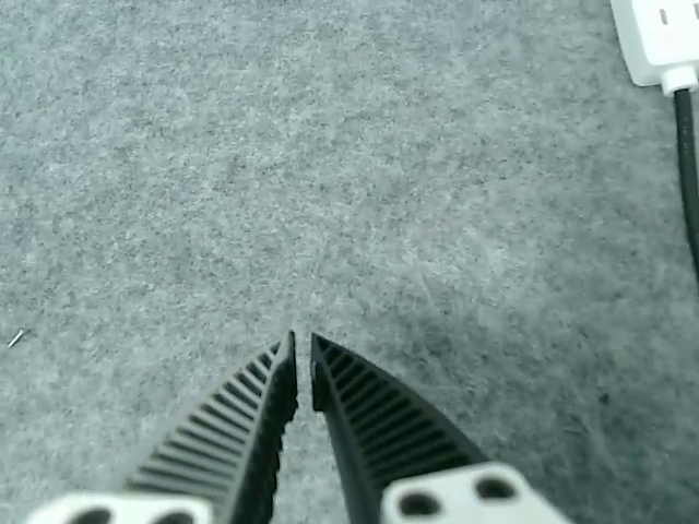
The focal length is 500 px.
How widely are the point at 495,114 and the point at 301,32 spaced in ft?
0.26

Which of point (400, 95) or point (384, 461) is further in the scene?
point (400, 95)

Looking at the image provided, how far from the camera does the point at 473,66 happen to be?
172mm

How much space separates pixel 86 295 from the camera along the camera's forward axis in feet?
0.56

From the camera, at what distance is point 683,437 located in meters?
0.14

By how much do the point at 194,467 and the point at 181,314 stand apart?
0.09 m

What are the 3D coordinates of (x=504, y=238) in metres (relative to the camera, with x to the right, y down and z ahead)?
(0.053, -0.006, 0.159)

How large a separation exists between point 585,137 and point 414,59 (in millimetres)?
63

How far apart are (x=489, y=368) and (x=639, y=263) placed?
0.186ft

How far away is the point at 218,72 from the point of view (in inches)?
7.40

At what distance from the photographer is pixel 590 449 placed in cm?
14.3

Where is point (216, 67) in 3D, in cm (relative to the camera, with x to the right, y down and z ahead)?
(-4.7, -7.3, 18.9)

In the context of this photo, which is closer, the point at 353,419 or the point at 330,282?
the point at 353,419

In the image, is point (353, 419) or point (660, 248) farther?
point (660, 248)

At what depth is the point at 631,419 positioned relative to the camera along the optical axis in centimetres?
14.4

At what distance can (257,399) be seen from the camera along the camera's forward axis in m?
0.10

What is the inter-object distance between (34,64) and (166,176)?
7.8cm

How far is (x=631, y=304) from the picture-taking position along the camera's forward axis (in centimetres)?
15.1

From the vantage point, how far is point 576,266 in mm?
155

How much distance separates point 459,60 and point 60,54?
0.15m

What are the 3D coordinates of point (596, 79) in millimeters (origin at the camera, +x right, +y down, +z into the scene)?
(86, -60, 168)
